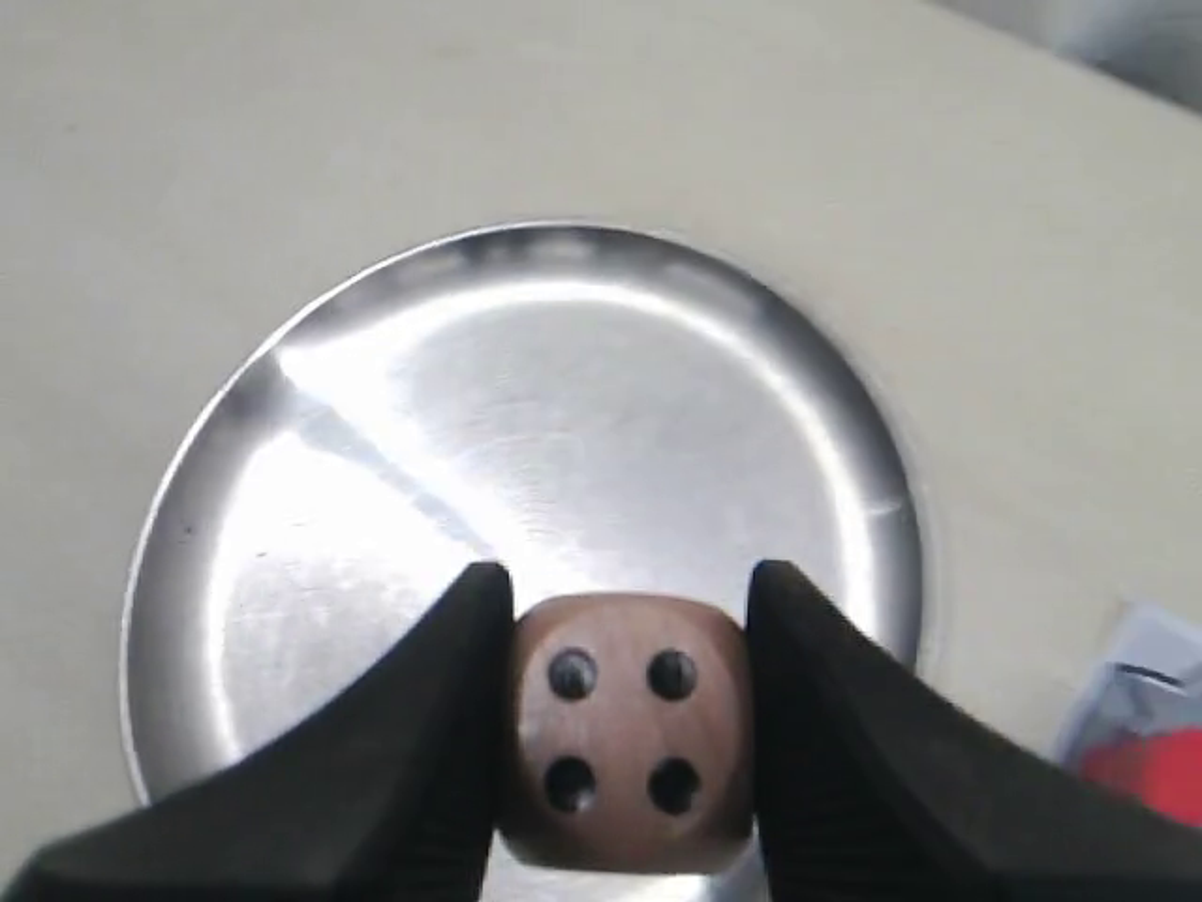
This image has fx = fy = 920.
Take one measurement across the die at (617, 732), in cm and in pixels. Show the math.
True span: about 2.0 cm
Edge pixels: (508, 730), (752, 736)
Apparent span = sqrt((752 - 508)^2 + (736 - 730)^2) = 244 px
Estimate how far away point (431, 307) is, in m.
0.34
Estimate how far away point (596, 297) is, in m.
0.34
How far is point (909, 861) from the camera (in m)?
0.06
